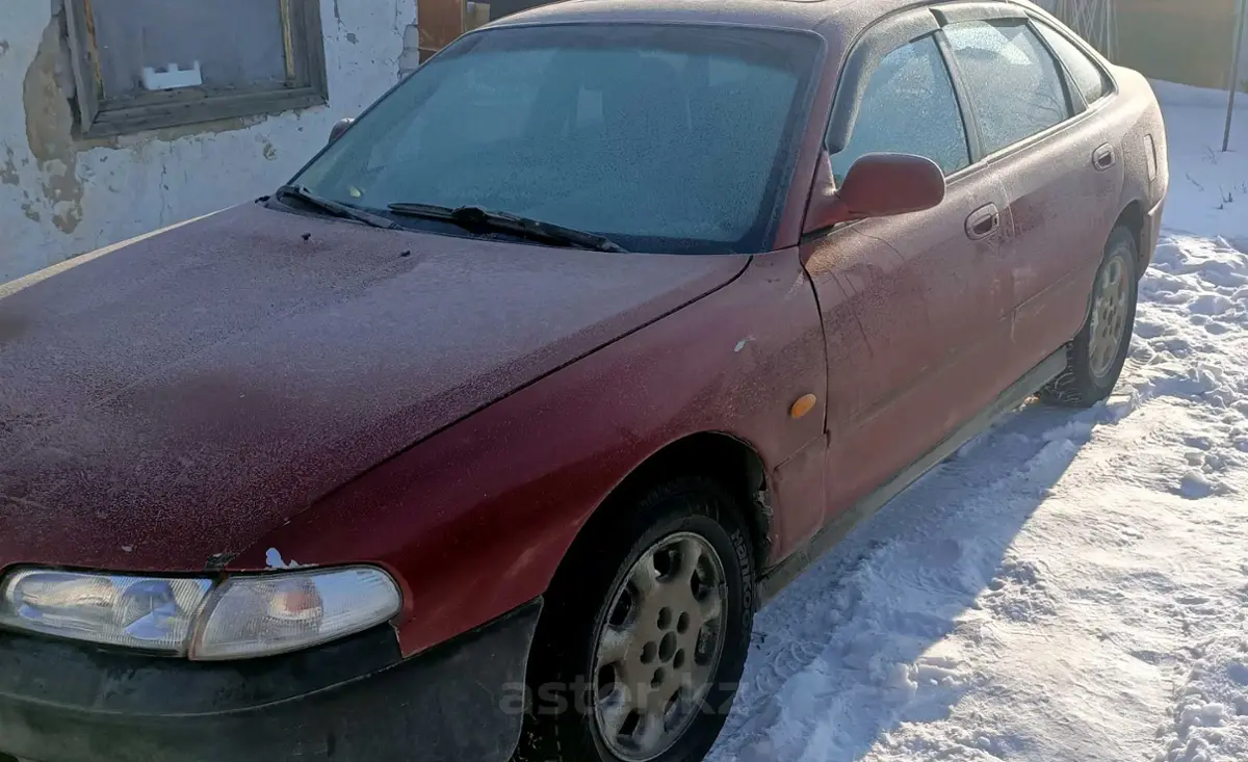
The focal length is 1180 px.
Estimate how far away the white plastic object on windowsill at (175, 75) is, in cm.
625.8
